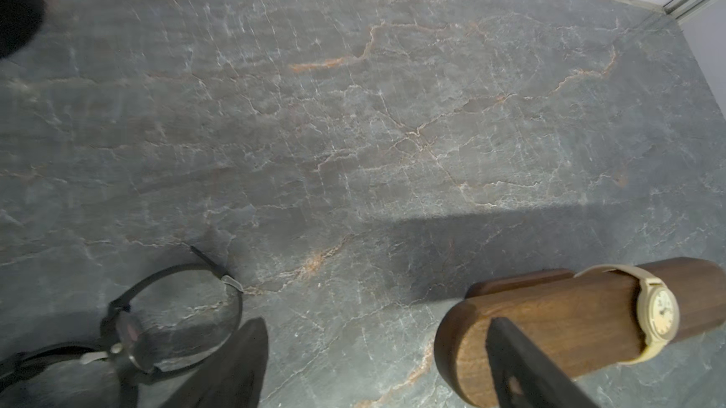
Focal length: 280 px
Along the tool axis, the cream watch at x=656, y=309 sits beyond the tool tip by 2.5in.
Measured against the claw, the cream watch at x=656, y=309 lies right.
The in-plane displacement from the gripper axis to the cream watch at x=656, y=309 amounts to 7.3in to the right and 2.6in down.
